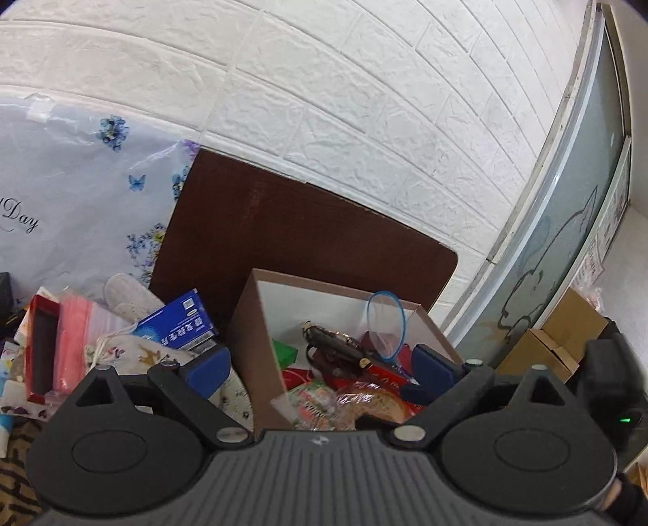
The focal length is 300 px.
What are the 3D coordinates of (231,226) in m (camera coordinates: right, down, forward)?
(-0.100, -0.053, 0.328)

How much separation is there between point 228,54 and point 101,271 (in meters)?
0.278

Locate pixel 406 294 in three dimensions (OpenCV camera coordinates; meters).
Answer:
(0.152, 0.038, 0.520)

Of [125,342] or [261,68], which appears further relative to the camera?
[261,68]

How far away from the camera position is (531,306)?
3.619ft

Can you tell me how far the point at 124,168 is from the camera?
239 mm

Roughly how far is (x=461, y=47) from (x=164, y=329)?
0.578 m

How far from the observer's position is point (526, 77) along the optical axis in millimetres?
426

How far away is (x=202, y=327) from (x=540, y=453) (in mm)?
291

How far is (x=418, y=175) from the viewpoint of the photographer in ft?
1.485

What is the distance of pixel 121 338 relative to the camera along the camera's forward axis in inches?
8.39

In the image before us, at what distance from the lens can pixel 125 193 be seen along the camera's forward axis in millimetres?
252

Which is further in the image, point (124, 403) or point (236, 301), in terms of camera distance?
point (236, 301)

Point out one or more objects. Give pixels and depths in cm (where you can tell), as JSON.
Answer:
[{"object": "pink zip bag", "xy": [73, 340], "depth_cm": 18.9}, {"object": "red tray", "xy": [41, 344]}, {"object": "brown cardboard box", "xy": [248, 320], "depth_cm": 32.0}, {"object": "snack bag", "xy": [365, 401]}, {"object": "floral plastic bag", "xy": [81, 194], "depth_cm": 22.8}, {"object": "patterned rug", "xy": [16, 478]}]

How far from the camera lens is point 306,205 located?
1.161 ft

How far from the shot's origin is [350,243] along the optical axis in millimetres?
411

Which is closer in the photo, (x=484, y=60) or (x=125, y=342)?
(x=125, y=342)

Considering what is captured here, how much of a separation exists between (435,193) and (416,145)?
10.9cm
